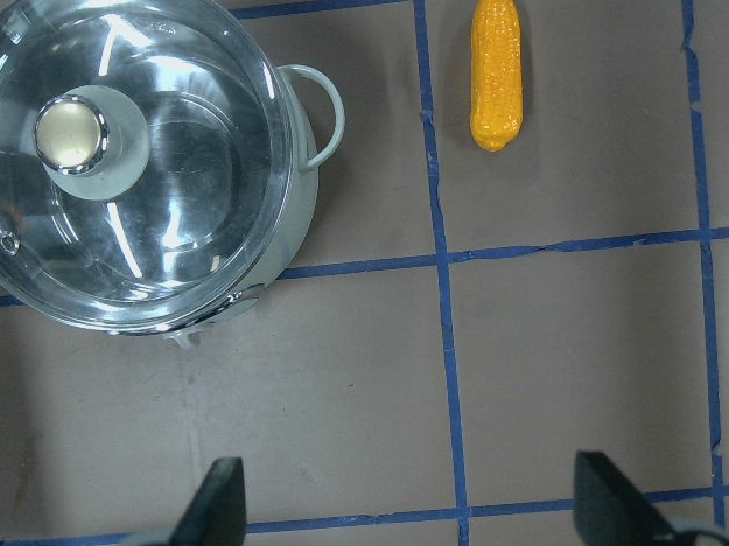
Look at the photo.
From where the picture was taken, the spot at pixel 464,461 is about 501 mm away.
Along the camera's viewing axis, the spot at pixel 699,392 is 488 mm out.
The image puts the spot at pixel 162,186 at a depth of 416 mm.
